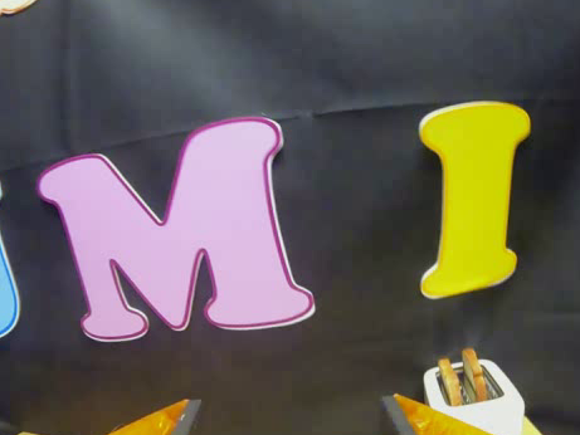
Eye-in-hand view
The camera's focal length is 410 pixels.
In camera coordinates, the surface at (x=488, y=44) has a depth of 0.474 metres.
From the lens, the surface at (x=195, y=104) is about 0.489 metres away.
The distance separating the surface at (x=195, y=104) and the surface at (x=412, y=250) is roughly 0.357 metres.
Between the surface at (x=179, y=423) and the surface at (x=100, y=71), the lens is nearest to the surface at (x=179, y=423).
